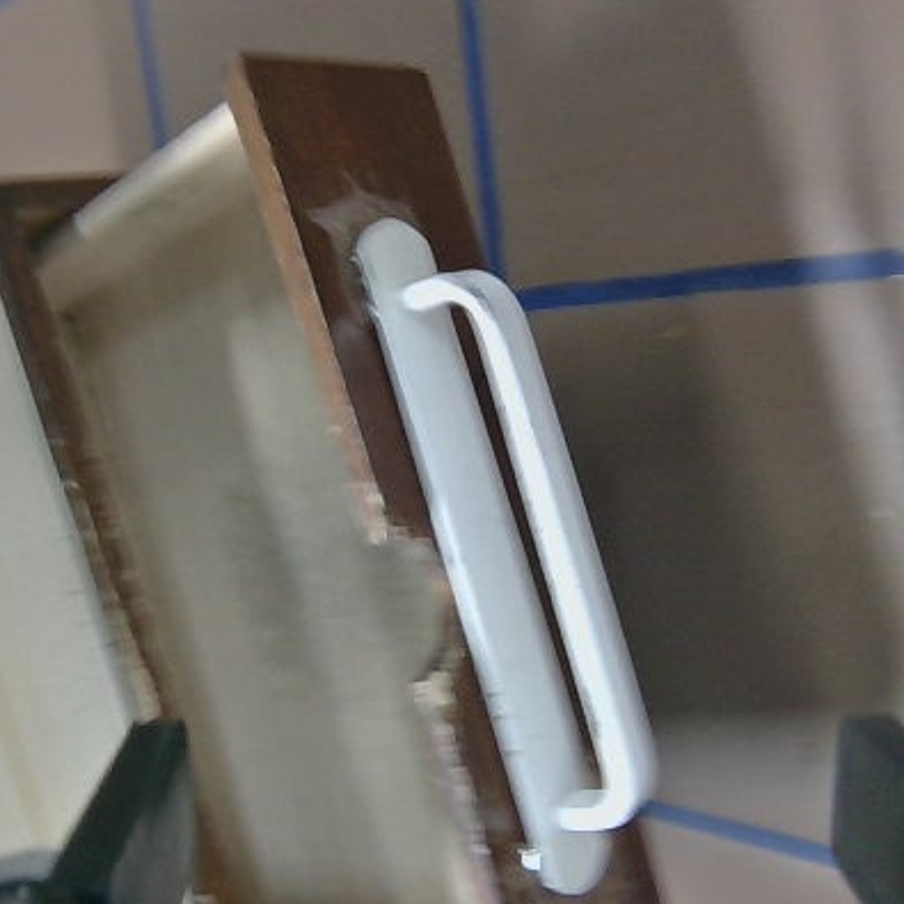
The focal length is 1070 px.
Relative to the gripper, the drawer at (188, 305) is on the left.
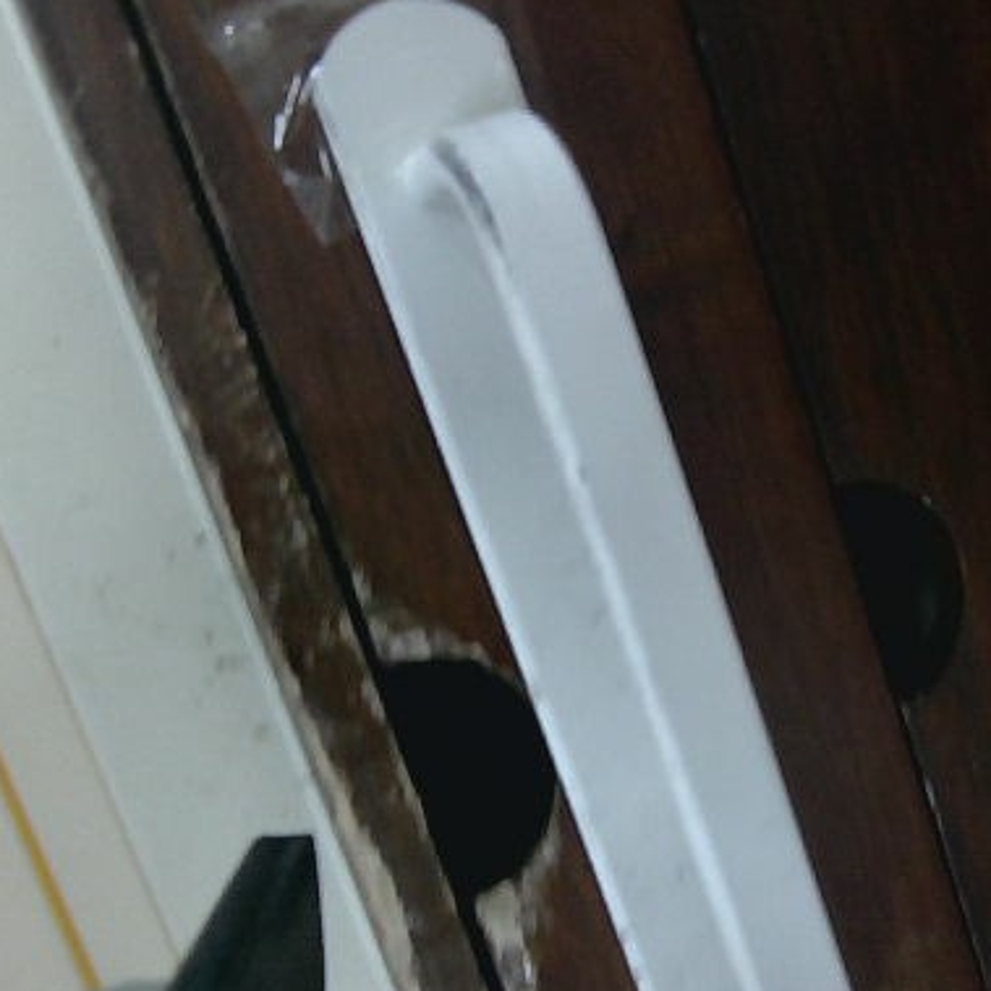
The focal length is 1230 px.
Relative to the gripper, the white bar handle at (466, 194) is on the left.
